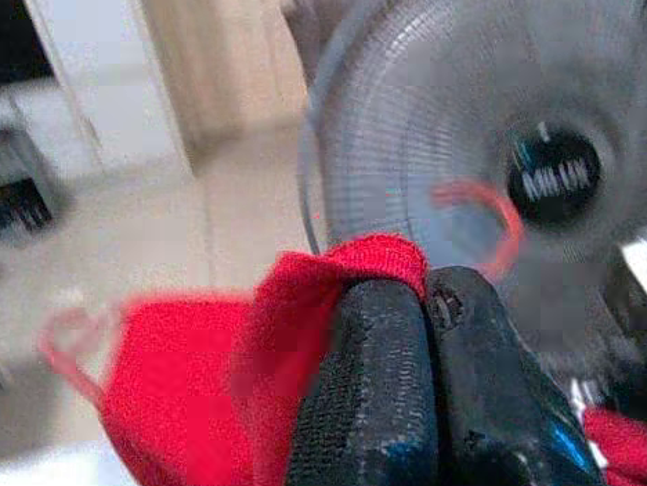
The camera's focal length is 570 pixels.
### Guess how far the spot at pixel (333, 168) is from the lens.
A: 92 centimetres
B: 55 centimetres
B

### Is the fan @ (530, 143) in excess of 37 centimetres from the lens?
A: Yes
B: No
A

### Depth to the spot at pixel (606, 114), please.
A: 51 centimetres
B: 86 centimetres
A

